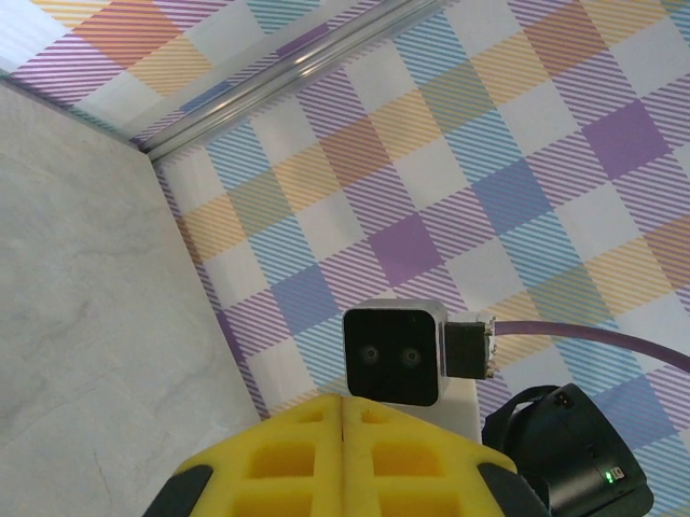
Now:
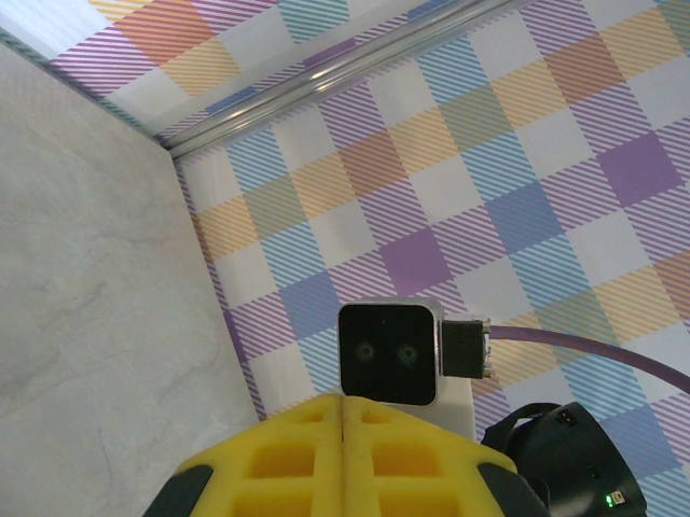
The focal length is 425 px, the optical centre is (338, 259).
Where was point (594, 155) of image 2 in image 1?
[579, 128]
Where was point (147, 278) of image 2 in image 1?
[133, 290]
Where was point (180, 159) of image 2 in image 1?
[160, 161]
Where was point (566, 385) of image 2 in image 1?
[563, 362]
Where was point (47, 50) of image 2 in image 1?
[7, 63]
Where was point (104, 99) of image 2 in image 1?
[72, 108]
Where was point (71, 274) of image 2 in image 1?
[52, 297]
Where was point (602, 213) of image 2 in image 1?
[590, 187]
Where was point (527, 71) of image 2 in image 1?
[507, 45]
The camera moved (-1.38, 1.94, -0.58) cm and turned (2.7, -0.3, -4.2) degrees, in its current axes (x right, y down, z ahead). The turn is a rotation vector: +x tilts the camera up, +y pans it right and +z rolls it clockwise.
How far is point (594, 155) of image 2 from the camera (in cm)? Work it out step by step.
Same point in image 1: (579, 128)
Lens distortion: small
Without the rotation = (579, 128) rotated by (-2.7, 0.3, 4.2) degrees = (587, 167)
Disparity in y = 167 - 155 = 12 px
Pixels from centre = 167 - 259 = -92 px
Depth = (focal length * move down - pixels from centre * move ahead) / disparity = (425 * 1.94 - (-92) * (-0.58)) / 12 = (824.5 - 53.36) / 12 = 771.14 / 12 = 64.3 cm
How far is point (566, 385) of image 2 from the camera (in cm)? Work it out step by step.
Same point in image 1: (563, 362)
Lens distortion: small
Without the rotation = (563, 362) rotated by (-2.7, 0.3, 4.2) degrees = (560, 400)
Disparity in y = 400 - 385 = 15 px
Pixels from centre = 400 - 259 = 141 px
Depth = (focal length * move down - pixels from centre * move ahead) / disparity = (425 * 1.94 - 141 * (-0.58)) / 15 = (824.5 - (-81.78)) / 15 = 906.28 / 15 = 60.4 cm
